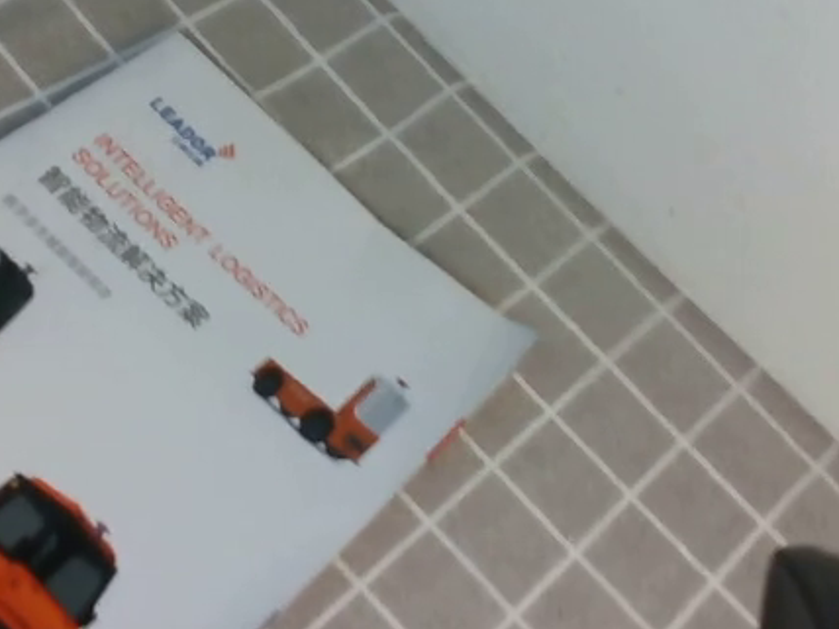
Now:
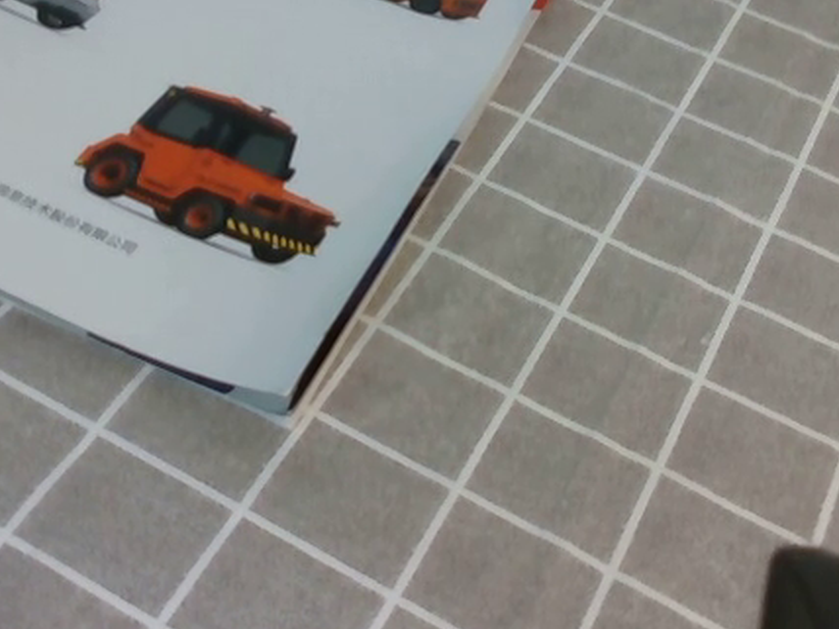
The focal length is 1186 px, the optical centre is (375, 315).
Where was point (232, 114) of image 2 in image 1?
[63, 524]
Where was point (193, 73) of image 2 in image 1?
[43, 461]
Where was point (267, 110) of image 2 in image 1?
[101, 528]
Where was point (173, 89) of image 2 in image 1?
[17, 478]
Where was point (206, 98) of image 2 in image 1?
[46, 497]
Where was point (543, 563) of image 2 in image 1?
out of view
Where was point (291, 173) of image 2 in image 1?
[91, 618]
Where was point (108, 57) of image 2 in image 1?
out of view
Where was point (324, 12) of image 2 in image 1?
[209, 409]
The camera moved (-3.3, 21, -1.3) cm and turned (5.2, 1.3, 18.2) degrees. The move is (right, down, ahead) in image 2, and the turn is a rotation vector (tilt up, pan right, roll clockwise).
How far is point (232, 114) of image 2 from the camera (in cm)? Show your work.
Same point in image 1: (63, 524)
Lens distortion: small
Without the rotation = (63, 524) rotated by (-5.2, -1.3, -18.2) degrees = (127, 732)
Parallax in y = 732 - 114 = 618 px
Pixels from centre = 732 - 315 = 417 px
Depth = (focal length × move down - pixels from centre × move ahead) / parallax = (1186 × 21 - 417 × (-1.3)) / 618 = (24906 - (-542.1)) / 618 = 25448.1 / 618 = 41.2 cm
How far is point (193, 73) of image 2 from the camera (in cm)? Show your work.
Same point in image 1: (43, 461)
Lens distortion: small
Without the rotation = (43, 461) rotated by (-5.2, -1.3, -18.2) degrees = (89, 675)
Parallax in y = 675 - 73 = 602 px
Pixels from centre = 675 - 315 = 360 px
Depth = (focal length × move down - pixels from centre × move ahead) / parallax = (1186 × 21 - 360 × (-1.3)) / 602 = (24906 - (-468)) / 602 = 25374 / 602 = 42.1 cm
